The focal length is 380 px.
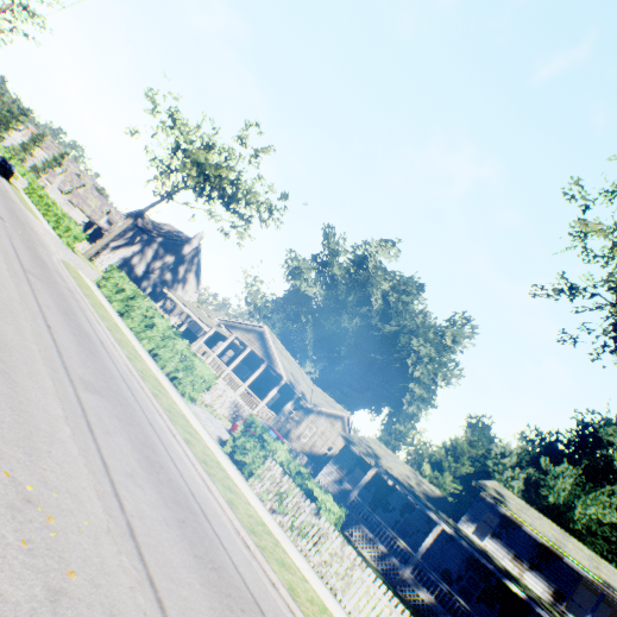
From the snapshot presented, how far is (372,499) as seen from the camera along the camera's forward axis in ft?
90.4

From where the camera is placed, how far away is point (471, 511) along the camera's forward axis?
24725mm

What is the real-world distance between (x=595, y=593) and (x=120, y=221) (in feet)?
224

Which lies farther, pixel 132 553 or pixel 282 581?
pixel 282 581

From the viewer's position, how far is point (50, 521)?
442 centimetres

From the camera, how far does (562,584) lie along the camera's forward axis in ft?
68.3

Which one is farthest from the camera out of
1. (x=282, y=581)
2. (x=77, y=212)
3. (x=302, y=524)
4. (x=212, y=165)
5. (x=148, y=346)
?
(x=77, y=212)

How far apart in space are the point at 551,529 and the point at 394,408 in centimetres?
4166

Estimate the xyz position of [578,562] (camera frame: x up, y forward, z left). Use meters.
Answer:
(-14.37, 20.26, -15.22)

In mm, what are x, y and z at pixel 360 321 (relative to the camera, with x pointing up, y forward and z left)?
(-2362, 63247, -8758)

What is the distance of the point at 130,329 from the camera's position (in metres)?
21.6

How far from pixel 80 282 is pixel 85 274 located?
22.0ft

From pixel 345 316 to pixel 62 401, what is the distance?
56951 mm

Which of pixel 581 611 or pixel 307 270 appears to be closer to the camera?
pixel 581 611

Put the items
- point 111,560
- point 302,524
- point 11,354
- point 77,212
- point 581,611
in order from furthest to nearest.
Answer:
1. point 77,212
2. point 581,611
3. point 302,524
4. point 11,354
5. point 111,560

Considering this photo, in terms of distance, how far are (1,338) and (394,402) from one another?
64.3m

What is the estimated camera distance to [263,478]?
1404 cm

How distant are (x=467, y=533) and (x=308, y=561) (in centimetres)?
1844

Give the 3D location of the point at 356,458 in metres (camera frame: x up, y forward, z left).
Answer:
(-12.17, 29.96, -3.85)

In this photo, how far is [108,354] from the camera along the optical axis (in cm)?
1345

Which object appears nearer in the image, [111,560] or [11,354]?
[111,560]

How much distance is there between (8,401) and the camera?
5.94m

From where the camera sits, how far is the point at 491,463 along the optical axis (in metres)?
41.6
